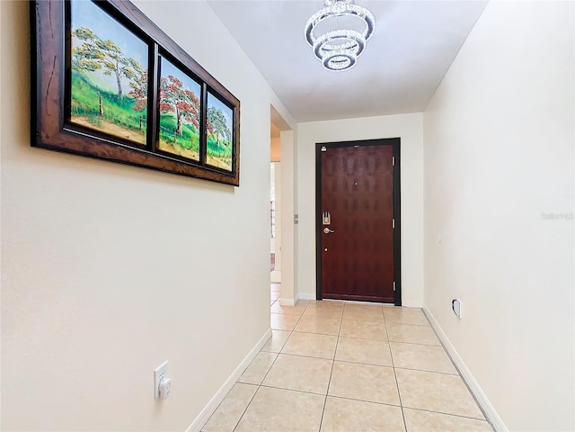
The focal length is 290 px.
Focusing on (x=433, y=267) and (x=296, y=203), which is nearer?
(x=433, y=267)

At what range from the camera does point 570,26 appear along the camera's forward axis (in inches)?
40.1

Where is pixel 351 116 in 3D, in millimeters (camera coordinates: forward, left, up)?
(3695, -821, 1268)

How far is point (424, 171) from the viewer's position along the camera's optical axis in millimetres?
3482

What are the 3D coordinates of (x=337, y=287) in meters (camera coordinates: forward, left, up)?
(3.86, -0.67, -0.95)

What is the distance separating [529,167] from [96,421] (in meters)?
1.96

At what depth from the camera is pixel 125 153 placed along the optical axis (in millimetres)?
1061

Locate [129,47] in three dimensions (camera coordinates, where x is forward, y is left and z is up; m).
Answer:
(1.07, 0.59, 0.63)

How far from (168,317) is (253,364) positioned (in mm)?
1137

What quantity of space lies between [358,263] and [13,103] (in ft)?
11.7

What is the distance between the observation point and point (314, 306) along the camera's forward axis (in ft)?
12.0

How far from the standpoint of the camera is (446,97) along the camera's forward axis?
252cm

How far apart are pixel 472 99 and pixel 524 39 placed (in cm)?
64

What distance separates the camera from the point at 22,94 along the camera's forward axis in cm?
76

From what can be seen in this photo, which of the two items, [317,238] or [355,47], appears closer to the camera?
[355,47]

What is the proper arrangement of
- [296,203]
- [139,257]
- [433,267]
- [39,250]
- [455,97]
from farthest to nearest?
1. [296,203]
2. [433,267]
3. [455,97]
4. [139,257]
5. [39,250]

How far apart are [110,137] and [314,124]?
324 centimetres

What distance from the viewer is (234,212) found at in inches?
79.2

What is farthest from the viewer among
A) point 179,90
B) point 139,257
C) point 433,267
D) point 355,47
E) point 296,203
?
point 296,203

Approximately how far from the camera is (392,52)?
2.19 m

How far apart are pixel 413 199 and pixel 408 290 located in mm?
1138

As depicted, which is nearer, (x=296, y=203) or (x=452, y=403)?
(x=452, y=403)

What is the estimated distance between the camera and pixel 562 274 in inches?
42.1
